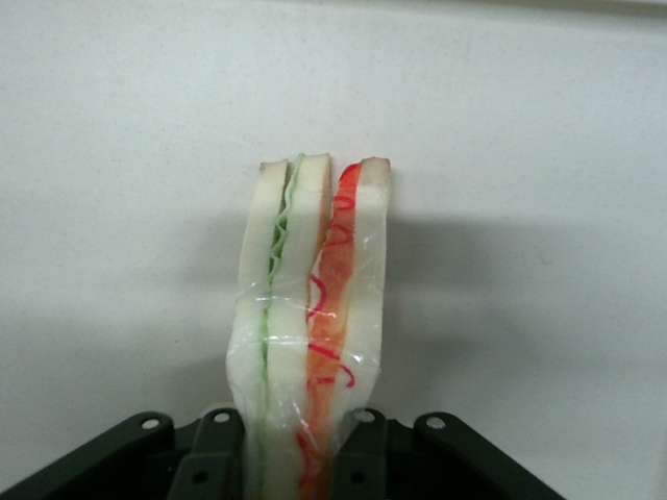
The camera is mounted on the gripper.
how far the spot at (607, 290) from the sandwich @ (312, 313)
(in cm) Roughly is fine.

Approx. 15 cm

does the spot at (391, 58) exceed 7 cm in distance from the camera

Yes

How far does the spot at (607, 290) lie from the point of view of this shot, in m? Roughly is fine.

Approx. 0.19 m

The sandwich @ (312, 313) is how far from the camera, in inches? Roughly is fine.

Approx. 5 in

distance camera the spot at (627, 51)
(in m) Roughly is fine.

Approx. 0.16 m

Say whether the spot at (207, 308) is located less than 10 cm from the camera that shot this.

No

